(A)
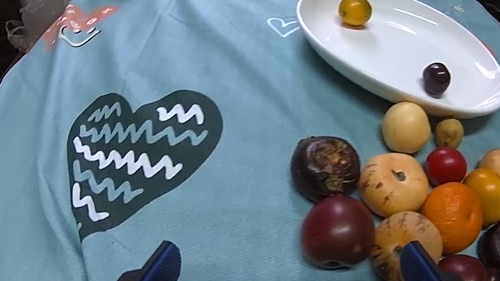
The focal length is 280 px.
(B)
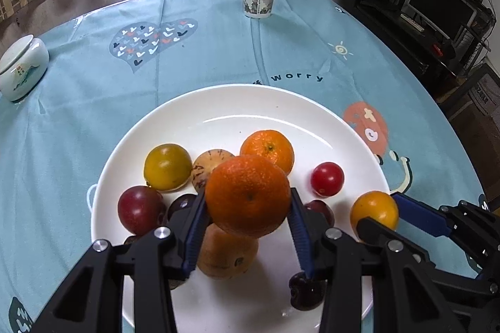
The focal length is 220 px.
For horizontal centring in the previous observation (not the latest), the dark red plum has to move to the left.
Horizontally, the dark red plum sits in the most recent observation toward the left.
